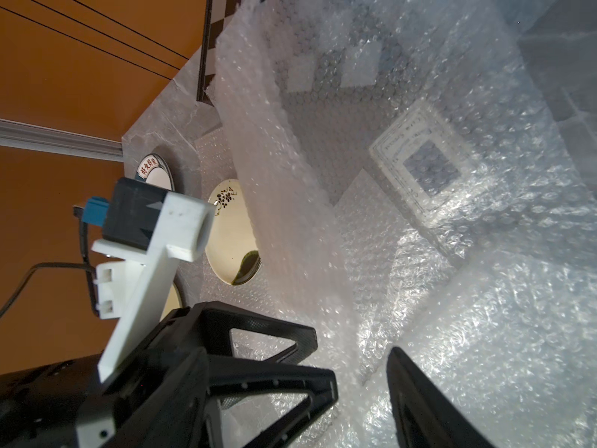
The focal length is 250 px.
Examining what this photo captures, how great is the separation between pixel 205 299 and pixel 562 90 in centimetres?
52.4

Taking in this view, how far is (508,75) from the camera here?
17.9 cm

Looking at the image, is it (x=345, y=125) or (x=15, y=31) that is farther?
(x=15, y=31)

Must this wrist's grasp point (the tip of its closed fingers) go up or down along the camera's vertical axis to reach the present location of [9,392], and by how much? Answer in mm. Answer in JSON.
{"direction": "down", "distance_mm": 29}

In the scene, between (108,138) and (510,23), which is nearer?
(510,23)

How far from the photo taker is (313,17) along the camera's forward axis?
253 millimetres

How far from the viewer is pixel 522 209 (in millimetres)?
198

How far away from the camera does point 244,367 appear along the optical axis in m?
0.124

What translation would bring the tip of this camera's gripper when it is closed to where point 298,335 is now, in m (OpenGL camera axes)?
(-0.001, -0.027, -0.090)

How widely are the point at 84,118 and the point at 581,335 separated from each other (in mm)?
914

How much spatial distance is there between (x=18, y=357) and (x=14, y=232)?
252mm

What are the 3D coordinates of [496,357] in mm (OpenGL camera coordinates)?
(163, -103, -209)

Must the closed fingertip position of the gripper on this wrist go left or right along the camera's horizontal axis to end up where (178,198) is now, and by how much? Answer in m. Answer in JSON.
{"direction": "left", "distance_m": 0.065}

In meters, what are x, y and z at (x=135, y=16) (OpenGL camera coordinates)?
(-0.271, 0.321, -0.410)

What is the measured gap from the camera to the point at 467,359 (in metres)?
0.222

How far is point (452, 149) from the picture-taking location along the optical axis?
210mm

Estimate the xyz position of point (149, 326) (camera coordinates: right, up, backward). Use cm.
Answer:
(-8.2, -5.3, -13.9)

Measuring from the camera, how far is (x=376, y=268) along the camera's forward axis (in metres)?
0.271

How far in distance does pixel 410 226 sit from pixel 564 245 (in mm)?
104

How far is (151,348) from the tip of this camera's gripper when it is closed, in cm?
8.6

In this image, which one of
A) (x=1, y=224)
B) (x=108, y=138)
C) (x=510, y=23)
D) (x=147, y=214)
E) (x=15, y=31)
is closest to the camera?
(x=147, y=214)

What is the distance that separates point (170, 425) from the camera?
0.231 feet

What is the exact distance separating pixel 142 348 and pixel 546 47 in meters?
0.335

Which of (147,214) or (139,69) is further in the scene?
(139,69)

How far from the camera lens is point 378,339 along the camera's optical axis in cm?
27.1

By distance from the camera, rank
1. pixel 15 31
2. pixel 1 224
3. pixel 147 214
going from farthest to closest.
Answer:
pixel 1 224
pixel 15 31
pixel 147 214

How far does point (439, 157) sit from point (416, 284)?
0.113 meters
